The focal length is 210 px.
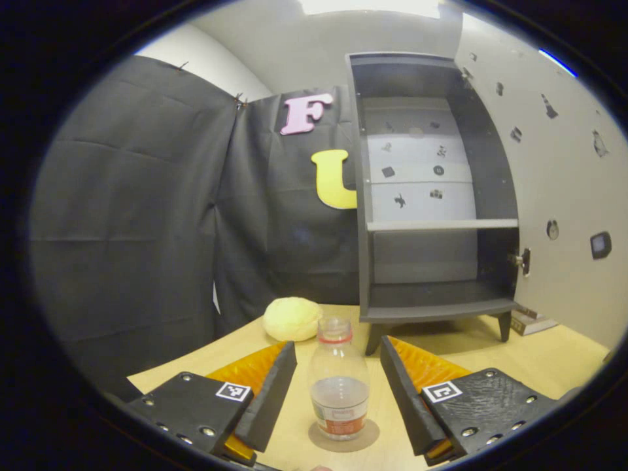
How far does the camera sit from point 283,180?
94.1cm

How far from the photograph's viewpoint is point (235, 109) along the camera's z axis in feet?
3.458

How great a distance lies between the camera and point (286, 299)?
58.5cm

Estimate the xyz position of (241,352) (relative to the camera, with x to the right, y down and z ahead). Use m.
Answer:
(-0.204, 0.350, 0.457)

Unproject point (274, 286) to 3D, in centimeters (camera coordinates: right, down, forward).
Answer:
(-19.9, 28.5, 99.0)

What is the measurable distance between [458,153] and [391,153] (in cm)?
26.1

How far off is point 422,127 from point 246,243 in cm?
97.1

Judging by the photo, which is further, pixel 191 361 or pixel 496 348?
pixel 191 361

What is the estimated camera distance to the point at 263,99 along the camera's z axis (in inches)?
41.01

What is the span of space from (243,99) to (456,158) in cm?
140.0

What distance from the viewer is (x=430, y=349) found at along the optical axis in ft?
1.229

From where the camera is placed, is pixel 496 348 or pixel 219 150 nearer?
pixel 496 348

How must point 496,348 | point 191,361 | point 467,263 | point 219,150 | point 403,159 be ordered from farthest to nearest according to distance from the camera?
point 219,150 > point 403,159 > point 467,263 > point 191,361 > point 496,348

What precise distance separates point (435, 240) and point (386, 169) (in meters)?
0.329

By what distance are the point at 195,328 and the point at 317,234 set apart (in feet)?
2.589

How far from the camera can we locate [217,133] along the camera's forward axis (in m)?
0.962

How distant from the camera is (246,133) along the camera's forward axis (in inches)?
39.87

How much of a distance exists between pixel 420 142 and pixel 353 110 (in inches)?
14.72

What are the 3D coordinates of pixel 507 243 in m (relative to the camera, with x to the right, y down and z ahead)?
(0.470, 0.020, 0.350)

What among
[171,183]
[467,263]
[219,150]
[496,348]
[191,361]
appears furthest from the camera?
[219,150]

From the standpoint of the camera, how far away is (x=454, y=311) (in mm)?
340

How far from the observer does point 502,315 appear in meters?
0.311

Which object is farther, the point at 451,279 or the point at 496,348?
the point at 451,279
